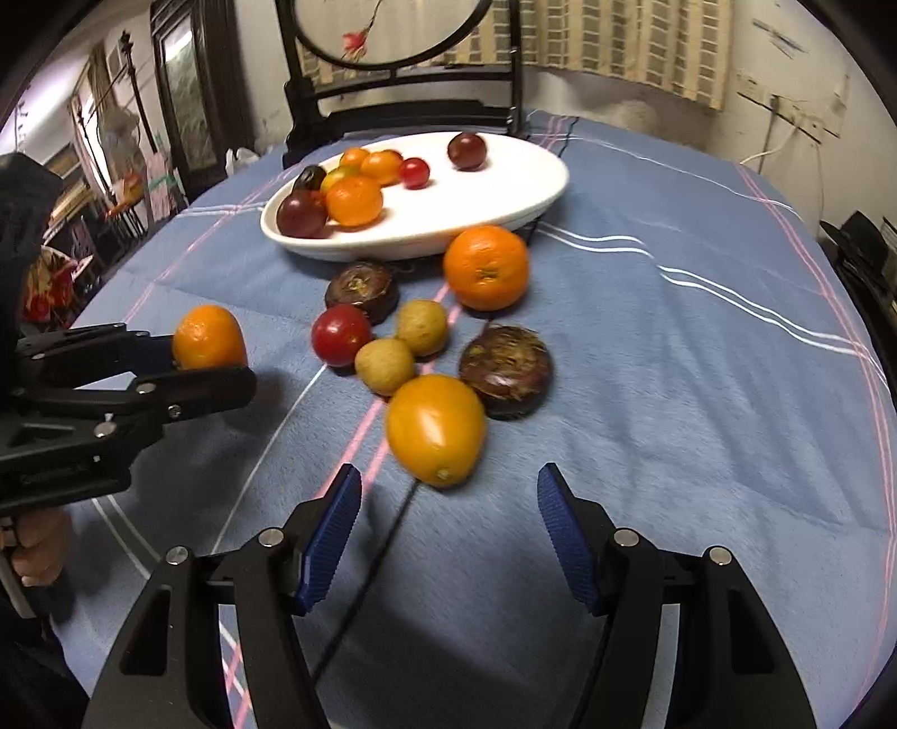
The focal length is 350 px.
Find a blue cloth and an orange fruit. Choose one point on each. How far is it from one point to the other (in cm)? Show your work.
Blue cloth: at (717, 403), depth ≈ 13.7 cm
Orange fruit: at (487, 262), depth ≈ 15.9 cm
Offset in the image plane ≈ 13.7 cm
Depth offset = 15.9 - 13.7 = 2.2 cm
Distance = √(offset in the image plane² + depth offset²) = √(13.7² + 2.2²) = 13.9 cm
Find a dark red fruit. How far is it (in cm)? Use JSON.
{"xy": [465, 148], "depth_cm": 27.5}
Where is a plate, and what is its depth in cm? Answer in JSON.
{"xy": [521, 178], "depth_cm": 26.6}
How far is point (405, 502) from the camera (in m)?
0.128
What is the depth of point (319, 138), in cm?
44.1
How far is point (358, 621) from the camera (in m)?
0.100
